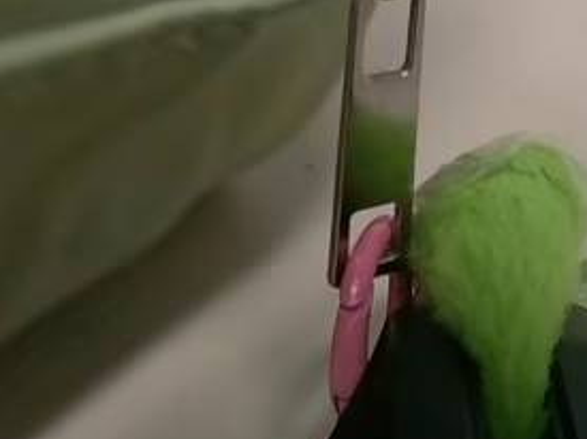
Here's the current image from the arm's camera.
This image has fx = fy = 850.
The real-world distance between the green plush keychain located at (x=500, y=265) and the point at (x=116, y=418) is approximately 70 mm.
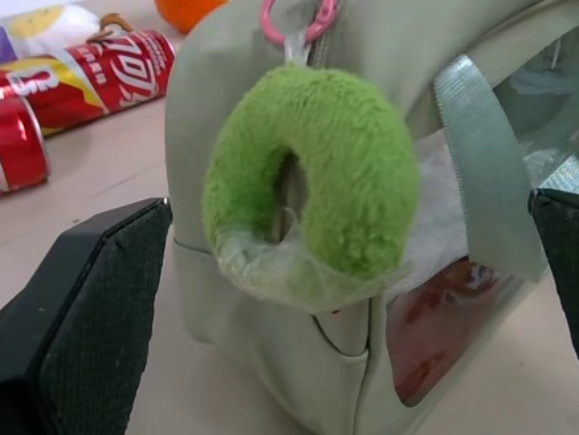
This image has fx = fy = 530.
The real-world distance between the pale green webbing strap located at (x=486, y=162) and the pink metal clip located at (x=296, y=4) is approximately 71 mm.
